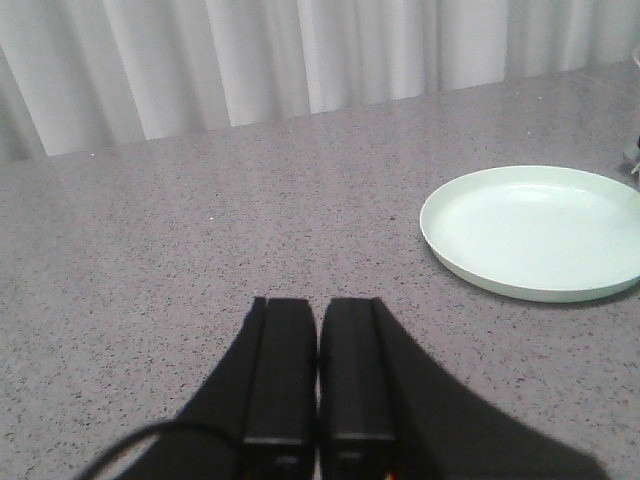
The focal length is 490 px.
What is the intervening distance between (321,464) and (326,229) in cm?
38.9

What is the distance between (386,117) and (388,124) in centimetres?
2.8

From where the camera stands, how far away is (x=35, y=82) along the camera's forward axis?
2.319 ft

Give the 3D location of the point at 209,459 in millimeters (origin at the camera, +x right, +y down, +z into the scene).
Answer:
(-15, 32, 66)

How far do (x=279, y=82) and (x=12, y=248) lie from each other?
1.387 feet

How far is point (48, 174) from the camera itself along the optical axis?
2.274 ft

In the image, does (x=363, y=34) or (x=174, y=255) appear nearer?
(x=174, y=255)

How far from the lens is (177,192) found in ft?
1.92

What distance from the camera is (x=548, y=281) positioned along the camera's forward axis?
361 millimetres

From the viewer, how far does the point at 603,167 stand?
49.7 centimetres

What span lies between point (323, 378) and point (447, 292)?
0.968ft

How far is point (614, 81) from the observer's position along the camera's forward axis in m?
0.71

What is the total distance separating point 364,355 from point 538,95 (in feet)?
2.30

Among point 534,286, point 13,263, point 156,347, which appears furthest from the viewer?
point 13,263

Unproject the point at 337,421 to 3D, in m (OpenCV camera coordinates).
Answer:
(0.003, 0.032, 0.079)

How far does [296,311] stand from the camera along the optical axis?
108 mm

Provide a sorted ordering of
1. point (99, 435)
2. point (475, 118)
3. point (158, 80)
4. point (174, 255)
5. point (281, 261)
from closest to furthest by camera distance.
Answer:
point (99, 435) < point (281, 261) < point (174, 255) < point (475, 118) < point (158, 80)

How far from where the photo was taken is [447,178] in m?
0.52

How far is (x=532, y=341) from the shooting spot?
319mm

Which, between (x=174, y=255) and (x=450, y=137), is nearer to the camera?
(x=174, y=255)

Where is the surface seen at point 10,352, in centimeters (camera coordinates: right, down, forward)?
(-24.0, 10.4, 38.2)

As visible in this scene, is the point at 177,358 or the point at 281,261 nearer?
the point at 177,358

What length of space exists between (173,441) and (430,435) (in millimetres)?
36
